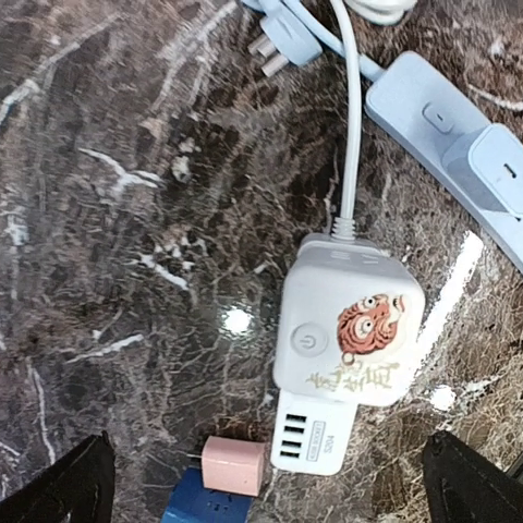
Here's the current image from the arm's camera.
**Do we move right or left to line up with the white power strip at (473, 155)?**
Right

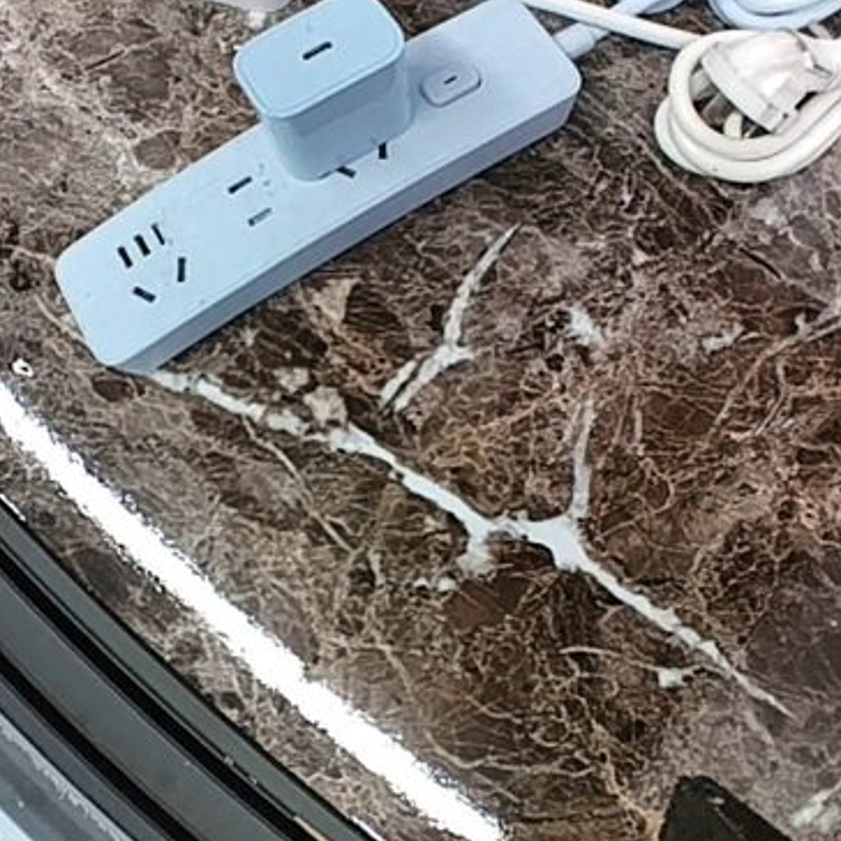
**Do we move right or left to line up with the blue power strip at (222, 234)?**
Left

